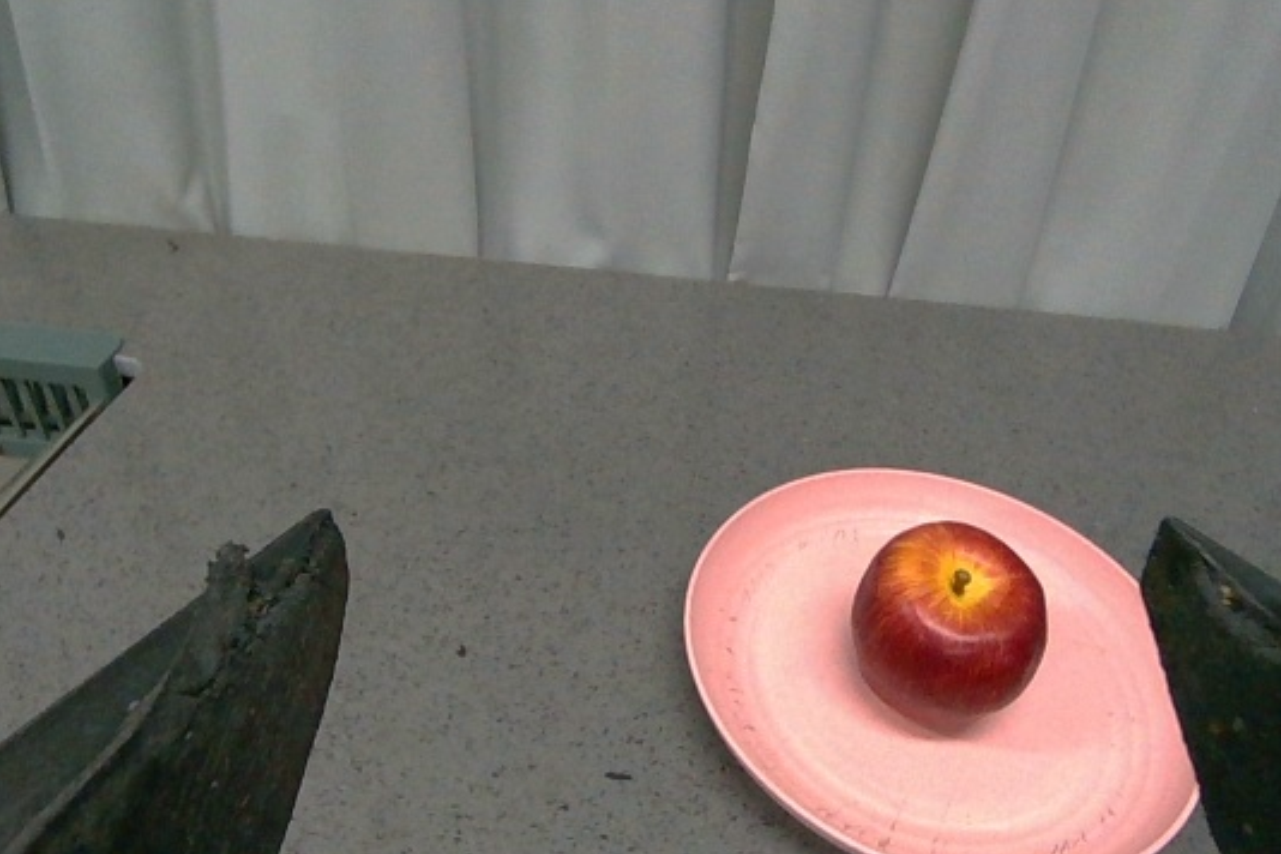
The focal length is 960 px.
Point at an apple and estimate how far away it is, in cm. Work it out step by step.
Location: (951, 632)
Edges: (904, 712), (992, 537)
Size in pixels = sqrt((992 - 904)^2 + (712 - 537)^2) = 196 px
Physical size: about 8.3 cm
Depth = focal length * physical size / size in pixels = 960 * 8.3 / 196 = 40.7 cm
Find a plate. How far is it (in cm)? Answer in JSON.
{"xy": [1068, 788], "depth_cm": 39.2}
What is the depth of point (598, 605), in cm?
46.7
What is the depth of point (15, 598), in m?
0.46
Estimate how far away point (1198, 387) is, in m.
0.67
